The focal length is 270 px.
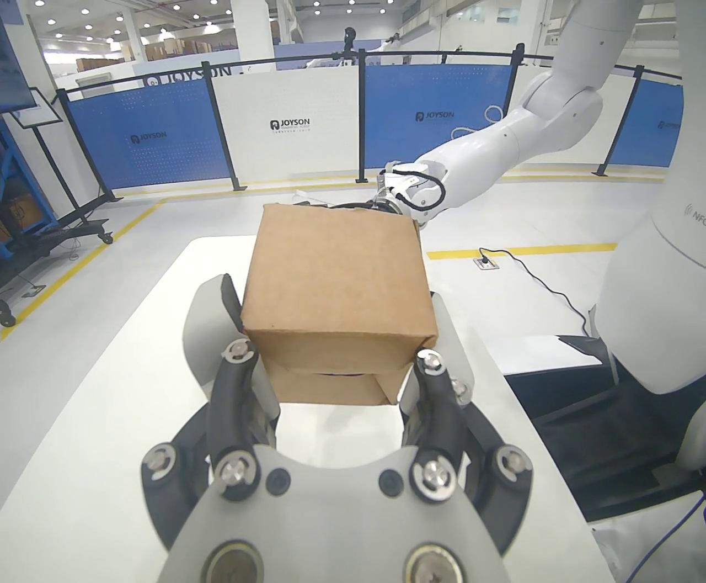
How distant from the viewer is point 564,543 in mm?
213

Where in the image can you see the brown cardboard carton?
(330, 249)

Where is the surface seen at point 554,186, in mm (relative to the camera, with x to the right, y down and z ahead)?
(2359, -1200, 2745)

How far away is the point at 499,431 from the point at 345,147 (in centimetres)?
306.7

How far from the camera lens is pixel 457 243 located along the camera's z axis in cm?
188.4

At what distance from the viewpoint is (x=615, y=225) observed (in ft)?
6.659

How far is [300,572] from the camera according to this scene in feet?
0.146

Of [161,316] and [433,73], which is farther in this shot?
[433,73]

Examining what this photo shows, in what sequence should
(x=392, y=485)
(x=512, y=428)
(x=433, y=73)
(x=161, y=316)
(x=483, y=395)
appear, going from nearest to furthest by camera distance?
(x=392, y=485) < (x=512, y=428) < (x=483, y=395) < (x=161, y=316) < (x=433, y=73)

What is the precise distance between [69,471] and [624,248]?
0.724m

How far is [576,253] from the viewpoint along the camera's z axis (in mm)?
1718

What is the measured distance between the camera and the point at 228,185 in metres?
3.048

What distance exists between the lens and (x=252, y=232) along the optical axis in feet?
7.084

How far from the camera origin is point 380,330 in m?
0.094

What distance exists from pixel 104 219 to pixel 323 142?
2283 mm

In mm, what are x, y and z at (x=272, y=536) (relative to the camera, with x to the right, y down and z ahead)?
(-13, 47, 49)

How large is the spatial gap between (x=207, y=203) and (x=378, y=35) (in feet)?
11.372

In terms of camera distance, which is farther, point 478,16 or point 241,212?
point 478,16
